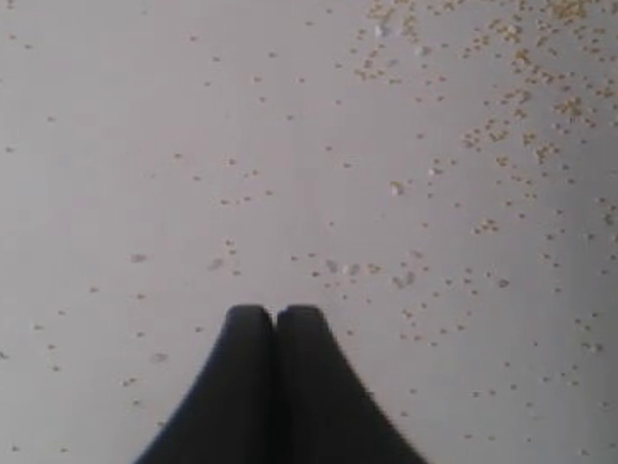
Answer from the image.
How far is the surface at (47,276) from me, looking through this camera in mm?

approximately 303 mm

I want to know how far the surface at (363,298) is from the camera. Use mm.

approximately 321 mm

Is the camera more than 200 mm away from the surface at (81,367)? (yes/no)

yes

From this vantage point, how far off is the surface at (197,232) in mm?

approximately 309 mm

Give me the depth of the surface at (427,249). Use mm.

approximately 323 mm

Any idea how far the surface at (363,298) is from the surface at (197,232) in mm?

approximately 67 mm

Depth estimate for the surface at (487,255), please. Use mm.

approximately 326 mm

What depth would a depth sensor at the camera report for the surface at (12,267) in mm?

approximately 300 mm

